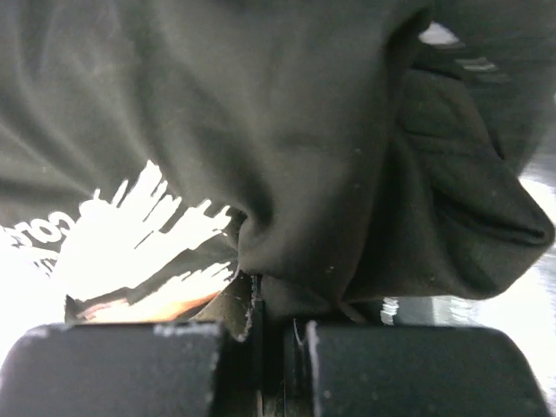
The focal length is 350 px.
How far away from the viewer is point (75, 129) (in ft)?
0.428

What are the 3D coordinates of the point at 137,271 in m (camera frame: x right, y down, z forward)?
(-0.066, 0.029, 0.163)

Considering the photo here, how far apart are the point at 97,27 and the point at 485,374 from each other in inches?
5.39

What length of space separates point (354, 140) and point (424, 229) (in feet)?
0.127

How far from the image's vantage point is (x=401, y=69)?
0.100m

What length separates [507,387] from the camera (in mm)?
30

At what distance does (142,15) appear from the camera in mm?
107

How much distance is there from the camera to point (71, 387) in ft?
0.099

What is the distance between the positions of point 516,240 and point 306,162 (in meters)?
0.070

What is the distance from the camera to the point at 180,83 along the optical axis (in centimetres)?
11.1

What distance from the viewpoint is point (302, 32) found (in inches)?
3.69

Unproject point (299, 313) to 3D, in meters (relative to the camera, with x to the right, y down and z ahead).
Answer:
(0.005, 0.025, 0.082)

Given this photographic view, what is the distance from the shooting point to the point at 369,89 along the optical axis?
93mm

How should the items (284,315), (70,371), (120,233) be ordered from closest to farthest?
(70,371) → (284,315) → (120,233)

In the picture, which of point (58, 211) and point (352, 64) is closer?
point (352, 64)

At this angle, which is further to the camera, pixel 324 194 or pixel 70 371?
pixel 324 194

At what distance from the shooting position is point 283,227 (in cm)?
10.4

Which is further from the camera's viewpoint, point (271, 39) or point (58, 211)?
point (58, 211)

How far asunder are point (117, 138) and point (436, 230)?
0.115m

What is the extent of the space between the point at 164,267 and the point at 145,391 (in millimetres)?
131

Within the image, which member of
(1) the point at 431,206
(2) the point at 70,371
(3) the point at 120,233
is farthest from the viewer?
(3) the point at 120,233

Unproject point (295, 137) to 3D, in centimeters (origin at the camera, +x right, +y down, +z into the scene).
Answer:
(0.5, -2.0, 10.1)
